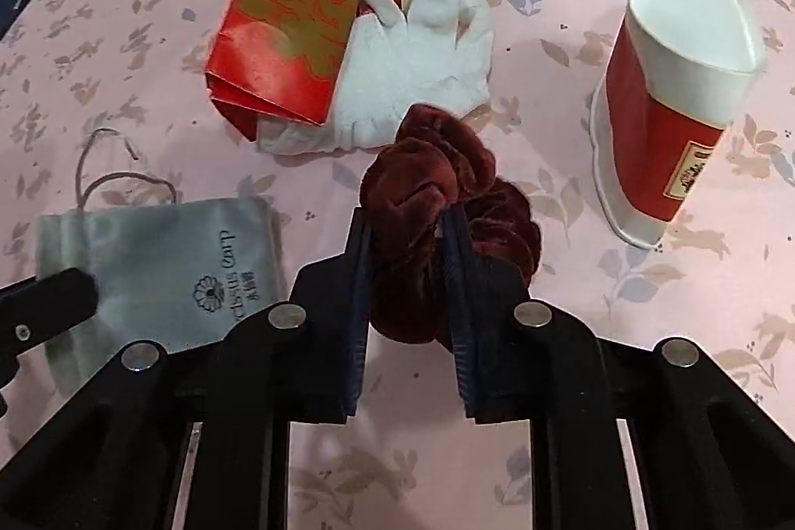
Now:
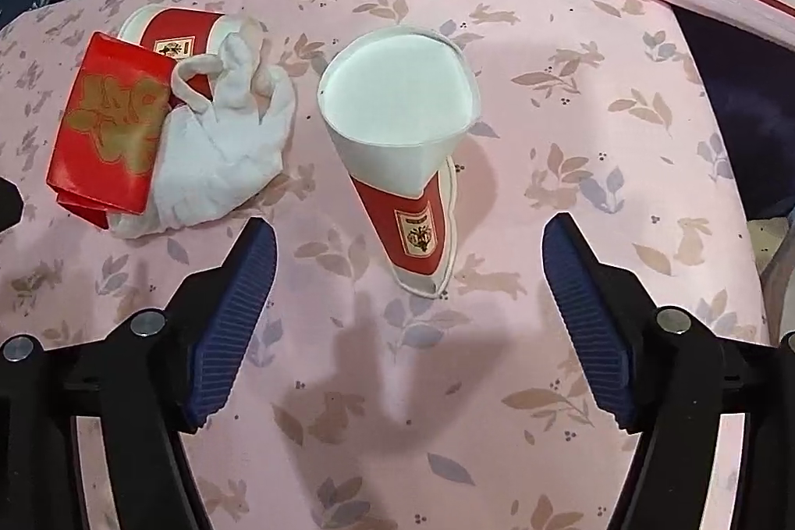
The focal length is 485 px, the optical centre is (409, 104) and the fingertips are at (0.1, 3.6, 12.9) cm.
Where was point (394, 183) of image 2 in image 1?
[704, 109]
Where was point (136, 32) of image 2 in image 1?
out of view
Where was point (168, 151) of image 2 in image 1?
[352, 60]
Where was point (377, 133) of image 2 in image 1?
[703, 54]
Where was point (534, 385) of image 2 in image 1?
[733, 345]
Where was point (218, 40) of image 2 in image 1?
out of view
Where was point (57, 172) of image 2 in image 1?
[220, 61]
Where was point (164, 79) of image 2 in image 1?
out of view
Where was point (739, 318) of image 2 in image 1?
out of view
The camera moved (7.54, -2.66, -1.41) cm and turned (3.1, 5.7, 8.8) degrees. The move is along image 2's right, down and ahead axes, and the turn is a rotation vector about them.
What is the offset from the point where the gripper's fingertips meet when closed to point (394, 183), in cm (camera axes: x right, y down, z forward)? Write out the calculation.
Match in image 1: (704, 109)
Lens distortion: too large to triangulate
Depth by eye ≈ 13.9 cm
Right of the camera = (x − centre x) × depth ÷ focal length = (394 − 409) × 13.9 ÷ 485 = -0.4 cm
Down from the camera = (y − centre y) × depth ÷ focal length = (183 − 104) × 13.9 ÷ 485 = 2.3 cm
From the fingertips = (right, down, depth) − fingertips = (-0.4, 2.3, 13.9) − (0.1, 3.6, 12.9) = (-0.5, -1.3, 1.0) cm
Between the fingers? maybe
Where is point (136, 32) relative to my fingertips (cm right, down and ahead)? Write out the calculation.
Match in image 1: out of view, so can't triangulate
Depth by eye ≈ 25.7 cm
Right of the camera ≈ -16.5 cm
Down from the camera ≈ -4.4 cm
From the fingertips = (right, down, depth) − fingertips = (-16.5, -4.4, 25.7) − (0.1, 3.6, 12.9) = (-16.6, -8.0, 12.8) cm
Between the fingers? no
